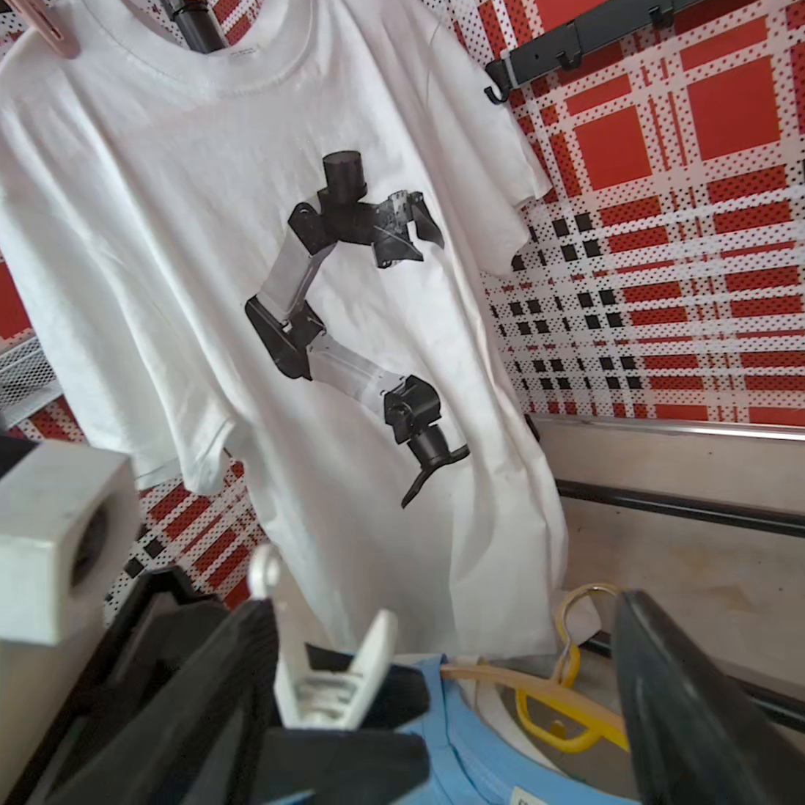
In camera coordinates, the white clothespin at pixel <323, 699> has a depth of 14.5 cm.
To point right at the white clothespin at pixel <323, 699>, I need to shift 3.5 cm to the left and 6.1 cm down.
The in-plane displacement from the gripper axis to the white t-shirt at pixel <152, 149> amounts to 21.0 cm to the left and 5.5 cm up.
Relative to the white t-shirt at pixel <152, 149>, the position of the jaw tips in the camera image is lower.
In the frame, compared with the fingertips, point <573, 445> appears higher.
